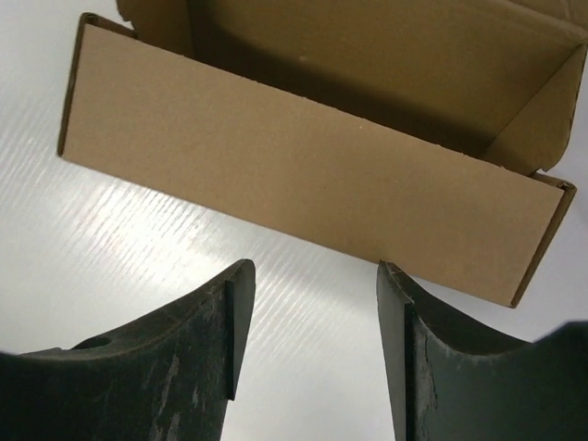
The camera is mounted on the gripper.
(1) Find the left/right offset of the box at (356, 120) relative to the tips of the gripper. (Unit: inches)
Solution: 0.6 inches to the right
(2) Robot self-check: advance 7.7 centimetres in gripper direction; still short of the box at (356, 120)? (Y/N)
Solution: N
